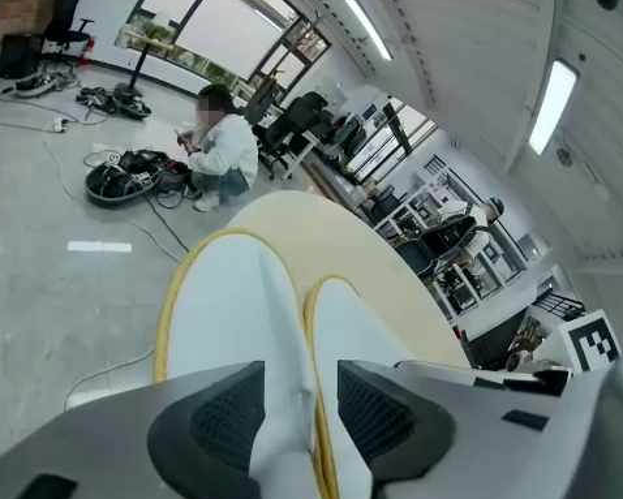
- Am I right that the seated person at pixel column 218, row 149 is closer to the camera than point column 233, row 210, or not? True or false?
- true
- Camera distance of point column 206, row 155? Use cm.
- approximately 104 centimeters
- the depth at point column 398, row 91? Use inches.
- approximately 146 inches
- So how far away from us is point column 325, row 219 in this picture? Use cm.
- approximately 45 centimeters
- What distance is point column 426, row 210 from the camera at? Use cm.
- approximately 311 centimeters
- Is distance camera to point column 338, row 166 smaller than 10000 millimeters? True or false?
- true
